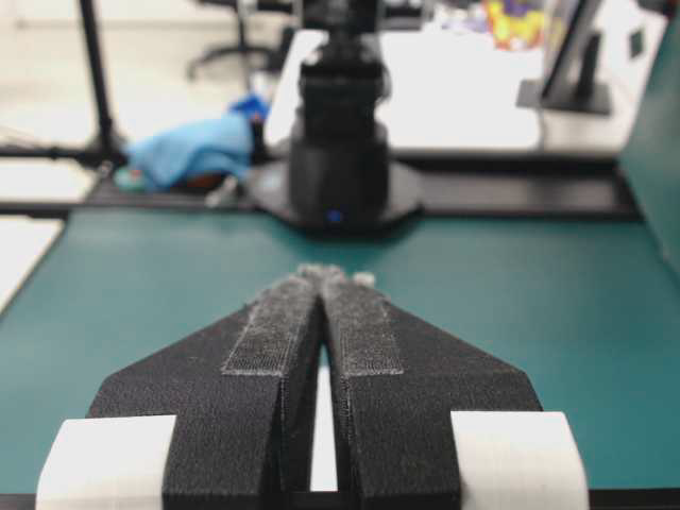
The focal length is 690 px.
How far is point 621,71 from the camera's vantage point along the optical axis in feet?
3.787

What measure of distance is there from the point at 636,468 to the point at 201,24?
14.313 ft

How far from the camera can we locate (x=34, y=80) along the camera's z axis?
364.2 centimetres

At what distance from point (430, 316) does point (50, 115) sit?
2968mm

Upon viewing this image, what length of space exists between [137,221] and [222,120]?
203 mm

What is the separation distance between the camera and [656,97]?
2.649 feet

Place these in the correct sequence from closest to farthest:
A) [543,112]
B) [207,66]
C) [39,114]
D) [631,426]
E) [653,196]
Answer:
[631,426]
[653,196]
[543,112]
[39,114]
[207,66]

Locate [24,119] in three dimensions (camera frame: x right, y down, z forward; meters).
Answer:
(-1.401, -0.657, 3.111)

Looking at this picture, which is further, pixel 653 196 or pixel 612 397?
pixel 653 196

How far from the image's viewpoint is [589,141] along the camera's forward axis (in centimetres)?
101.1

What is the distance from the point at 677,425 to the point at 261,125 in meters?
0.646

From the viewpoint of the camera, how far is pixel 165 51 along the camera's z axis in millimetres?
4066

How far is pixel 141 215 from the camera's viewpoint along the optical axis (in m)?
0.832

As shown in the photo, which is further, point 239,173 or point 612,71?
point 612,71

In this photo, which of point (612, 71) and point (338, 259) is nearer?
point (338, 259)

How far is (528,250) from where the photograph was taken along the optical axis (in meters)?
0.800

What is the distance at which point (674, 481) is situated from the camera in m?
0.499

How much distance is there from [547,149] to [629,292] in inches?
12.55

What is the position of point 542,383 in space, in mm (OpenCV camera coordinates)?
(177, 101, 592)

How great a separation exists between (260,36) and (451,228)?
136.80 inches

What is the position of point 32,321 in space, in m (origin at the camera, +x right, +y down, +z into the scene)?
(-0.280, 0.052, 0.636)

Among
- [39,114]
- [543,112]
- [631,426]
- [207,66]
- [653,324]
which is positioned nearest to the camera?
[631,426]

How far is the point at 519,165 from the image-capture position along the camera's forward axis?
39.19 inches
